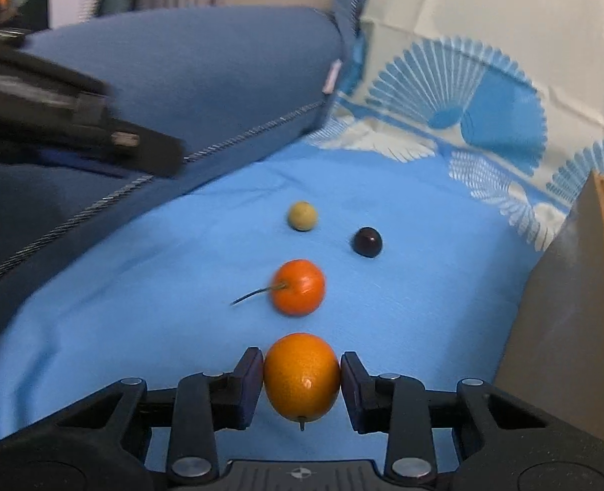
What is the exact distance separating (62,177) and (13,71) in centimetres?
19.4

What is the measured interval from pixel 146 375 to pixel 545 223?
19.00 inches

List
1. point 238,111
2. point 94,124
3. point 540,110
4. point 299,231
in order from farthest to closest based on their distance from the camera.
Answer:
point 540,110
point 238,111
point 299,231
point 94,124

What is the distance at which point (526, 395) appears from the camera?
0.169 meters

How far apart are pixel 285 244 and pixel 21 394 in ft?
0.783

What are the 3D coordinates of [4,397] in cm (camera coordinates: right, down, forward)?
(-17.4, 8.4, 15.2)

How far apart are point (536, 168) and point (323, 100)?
1.073 ft

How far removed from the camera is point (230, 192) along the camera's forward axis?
1.201 ft

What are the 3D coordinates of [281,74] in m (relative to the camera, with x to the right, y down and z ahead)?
(-0.024, -0.202, 0.408)

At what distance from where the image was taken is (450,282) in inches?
12.55

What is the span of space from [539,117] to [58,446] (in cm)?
57.4

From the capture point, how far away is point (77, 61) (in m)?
0.220

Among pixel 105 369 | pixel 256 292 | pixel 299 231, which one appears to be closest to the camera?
pixel 105 369

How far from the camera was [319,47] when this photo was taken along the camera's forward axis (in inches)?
18.19

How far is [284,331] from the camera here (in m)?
0.253

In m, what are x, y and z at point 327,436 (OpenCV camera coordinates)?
(0.015, 0.112, 0.199)

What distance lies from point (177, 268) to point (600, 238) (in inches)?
11.83

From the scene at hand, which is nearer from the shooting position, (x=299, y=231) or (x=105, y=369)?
(x=105, y=369)

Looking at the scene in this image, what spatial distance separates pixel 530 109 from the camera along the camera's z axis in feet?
1.407

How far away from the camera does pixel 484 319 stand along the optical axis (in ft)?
0.951

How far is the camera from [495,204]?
0.425m

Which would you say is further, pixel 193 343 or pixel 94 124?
pixel 193 343
